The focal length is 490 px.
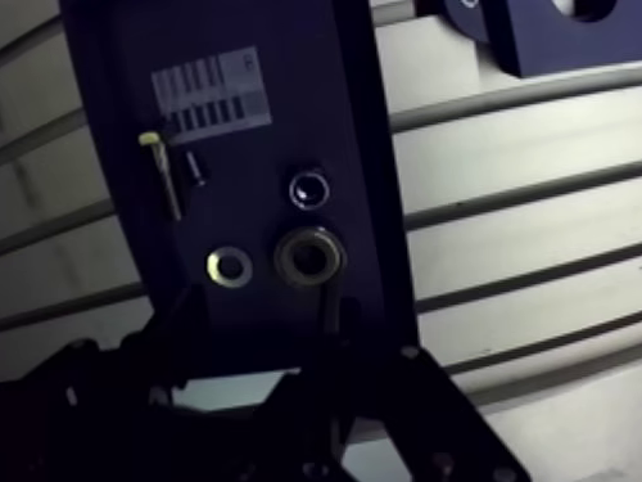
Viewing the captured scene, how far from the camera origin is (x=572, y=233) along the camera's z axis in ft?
0.781

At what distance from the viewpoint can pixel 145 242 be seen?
0.224 m

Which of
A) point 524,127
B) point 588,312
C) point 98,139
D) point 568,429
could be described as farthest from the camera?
point 568,429

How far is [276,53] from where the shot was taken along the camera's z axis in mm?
202

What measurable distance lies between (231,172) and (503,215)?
135mm

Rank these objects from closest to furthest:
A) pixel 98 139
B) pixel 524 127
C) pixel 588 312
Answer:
pixel 98 139
pixel 524 127
pixel 588 312

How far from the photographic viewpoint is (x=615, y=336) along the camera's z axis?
267 mm

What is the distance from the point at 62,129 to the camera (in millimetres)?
229

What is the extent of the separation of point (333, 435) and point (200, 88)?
162 mm

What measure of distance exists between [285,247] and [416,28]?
116mm

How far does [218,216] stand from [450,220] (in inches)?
4.47

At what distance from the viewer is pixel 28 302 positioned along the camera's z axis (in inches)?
10.68

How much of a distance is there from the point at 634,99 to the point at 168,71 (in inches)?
8.93

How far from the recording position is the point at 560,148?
8.62 inches

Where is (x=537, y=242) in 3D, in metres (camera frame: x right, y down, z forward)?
(0.113, 0.000, 0.241)

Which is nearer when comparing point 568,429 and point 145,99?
point 145,99

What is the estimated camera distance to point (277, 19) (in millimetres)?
196

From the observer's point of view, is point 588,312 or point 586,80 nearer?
point 586,80

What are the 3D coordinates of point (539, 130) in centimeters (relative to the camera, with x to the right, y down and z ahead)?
(10.5, -5.4, 21.6)

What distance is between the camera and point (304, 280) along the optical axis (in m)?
0.235

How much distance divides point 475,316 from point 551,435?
0.115 meters

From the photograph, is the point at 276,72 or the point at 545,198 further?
the point at 545,198

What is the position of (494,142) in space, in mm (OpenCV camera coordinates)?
(82, -47, 220)
